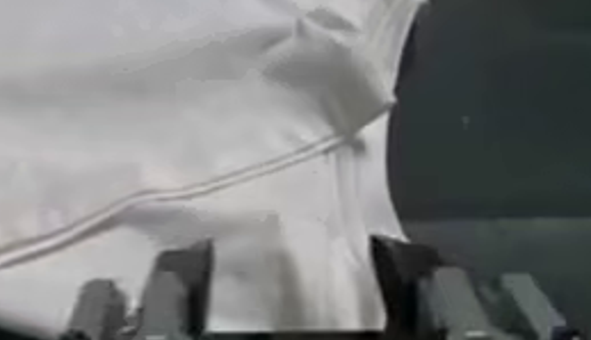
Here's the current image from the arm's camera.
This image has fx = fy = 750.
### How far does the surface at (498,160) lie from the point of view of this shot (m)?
Roughly 0.33 metres from the viewpoint.

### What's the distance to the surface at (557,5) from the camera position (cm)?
Close to 40 centimetres.

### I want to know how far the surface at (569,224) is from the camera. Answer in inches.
Maybe 12 inches.

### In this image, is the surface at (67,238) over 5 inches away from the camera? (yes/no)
yes

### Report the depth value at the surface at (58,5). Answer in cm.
36 centimetres or so.

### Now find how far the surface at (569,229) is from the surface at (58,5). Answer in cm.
Somewhere around 25 centimetres.

